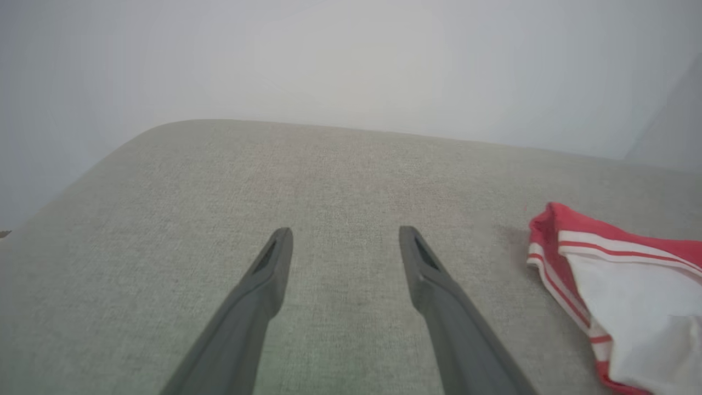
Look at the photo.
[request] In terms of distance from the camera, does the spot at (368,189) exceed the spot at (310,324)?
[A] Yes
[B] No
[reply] [A] Yes
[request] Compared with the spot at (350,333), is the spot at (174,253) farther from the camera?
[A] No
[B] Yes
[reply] [B] Yes
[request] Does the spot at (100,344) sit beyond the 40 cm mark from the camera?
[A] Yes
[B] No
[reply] [B] No
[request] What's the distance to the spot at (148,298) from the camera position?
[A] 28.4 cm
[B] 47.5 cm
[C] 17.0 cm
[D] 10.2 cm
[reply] [C] 17.0 cm
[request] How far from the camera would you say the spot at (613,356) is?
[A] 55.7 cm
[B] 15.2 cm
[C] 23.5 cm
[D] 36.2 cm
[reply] [B] 15.2 cm
